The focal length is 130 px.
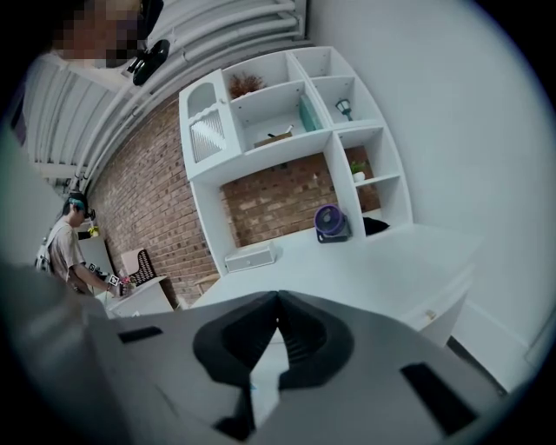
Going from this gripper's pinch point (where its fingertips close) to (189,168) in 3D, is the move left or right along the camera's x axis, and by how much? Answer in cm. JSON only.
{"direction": "left", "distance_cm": 41.7}

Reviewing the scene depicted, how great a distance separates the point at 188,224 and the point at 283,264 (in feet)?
2.678

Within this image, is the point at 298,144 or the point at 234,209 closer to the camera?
the point at 298,144

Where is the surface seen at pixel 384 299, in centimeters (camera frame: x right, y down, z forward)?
(22.1, 16.0, 20.7)

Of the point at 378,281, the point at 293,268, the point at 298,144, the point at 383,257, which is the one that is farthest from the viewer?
the point at 298,144

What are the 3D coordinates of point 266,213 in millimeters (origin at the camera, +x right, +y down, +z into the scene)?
(-80, -60, 843)

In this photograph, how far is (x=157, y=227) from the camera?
927mm

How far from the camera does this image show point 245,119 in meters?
0.649

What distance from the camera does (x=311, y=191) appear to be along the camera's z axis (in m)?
0.808

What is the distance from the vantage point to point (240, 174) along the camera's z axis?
0.719 metres

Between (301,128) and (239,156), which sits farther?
(301,128)

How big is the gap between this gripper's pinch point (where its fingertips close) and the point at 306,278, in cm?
33.4

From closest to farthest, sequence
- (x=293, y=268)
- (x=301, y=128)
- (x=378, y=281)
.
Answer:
(x=378, y=281)
(x=293, y=268)
(x=301, y=128)

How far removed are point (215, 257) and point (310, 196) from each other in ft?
2.128

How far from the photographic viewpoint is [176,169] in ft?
2.824

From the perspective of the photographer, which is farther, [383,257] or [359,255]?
[359,255]

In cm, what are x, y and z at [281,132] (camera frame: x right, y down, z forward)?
(1.4, -55.1, 71.1)

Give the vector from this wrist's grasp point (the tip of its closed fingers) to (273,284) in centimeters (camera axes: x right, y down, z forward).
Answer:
(-1.1, 15.6, 31.3)

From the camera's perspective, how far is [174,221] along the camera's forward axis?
0.906 meters

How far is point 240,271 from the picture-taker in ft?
2.003

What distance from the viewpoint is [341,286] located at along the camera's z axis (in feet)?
0.998

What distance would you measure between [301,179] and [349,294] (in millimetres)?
696

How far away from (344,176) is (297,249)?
0.435m

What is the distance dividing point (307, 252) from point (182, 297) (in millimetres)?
1262

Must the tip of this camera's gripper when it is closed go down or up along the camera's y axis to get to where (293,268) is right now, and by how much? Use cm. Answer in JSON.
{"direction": "down", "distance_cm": 12.8}

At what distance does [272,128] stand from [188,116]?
492 mm

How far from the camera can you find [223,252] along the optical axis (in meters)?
0.663
